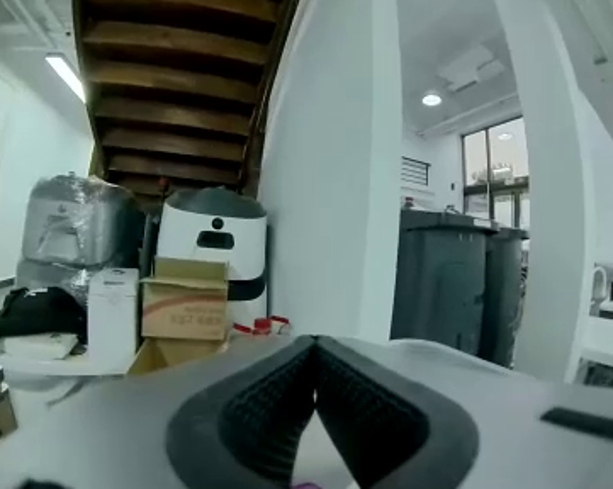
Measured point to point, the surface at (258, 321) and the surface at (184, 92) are 150 centimeters apart.
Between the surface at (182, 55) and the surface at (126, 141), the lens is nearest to the surface at (182, 55).
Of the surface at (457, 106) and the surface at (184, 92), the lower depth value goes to the surface at (184, 92).
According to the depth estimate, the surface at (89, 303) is 71 centimeters from the camera.
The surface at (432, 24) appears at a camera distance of 366 centimeters.
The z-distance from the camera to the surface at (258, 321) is 96 centimeters.
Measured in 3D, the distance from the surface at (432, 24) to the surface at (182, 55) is 517 centimeters.
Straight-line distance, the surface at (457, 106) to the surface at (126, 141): 747 centimeters.
